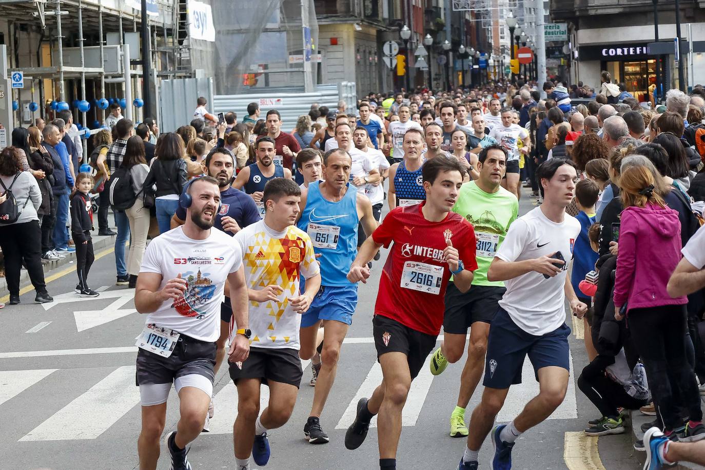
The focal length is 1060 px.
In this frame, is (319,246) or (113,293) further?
(113,293)

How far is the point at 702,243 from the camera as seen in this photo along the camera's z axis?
184 inches

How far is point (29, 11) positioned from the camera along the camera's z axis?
20.4 metres

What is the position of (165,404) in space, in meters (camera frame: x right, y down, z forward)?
(-1.02, 0.93, 5.80)

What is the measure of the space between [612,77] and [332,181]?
4893 centimetres

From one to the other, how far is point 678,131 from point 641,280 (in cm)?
352

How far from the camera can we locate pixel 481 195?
7.42 m

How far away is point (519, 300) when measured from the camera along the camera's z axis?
6.06m

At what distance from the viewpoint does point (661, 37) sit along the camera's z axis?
52438 millimetres

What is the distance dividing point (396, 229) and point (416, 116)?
19.3 metres

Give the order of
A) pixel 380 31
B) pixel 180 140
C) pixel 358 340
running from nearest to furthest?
pixel 358 340, pixel 180 140, pixel 380 31

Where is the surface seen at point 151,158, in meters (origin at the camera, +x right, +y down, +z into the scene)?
(-2.96, -1.13, 15.64)

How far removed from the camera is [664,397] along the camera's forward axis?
19.1 ft

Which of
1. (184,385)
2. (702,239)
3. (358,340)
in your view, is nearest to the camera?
(702,239)

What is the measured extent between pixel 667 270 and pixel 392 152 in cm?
1308

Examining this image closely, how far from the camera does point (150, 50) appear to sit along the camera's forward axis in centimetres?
2858

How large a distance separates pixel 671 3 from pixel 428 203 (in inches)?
1927

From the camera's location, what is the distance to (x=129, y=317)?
11.6m

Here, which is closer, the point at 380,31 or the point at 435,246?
the point at 435,246

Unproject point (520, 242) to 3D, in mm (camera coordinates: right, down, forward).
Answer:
(946, 45, 5973)

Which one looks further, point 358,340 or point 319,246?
point 358,340

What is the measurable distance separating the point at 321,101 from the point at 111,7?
7667mm

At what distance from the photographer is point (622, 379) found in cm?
667
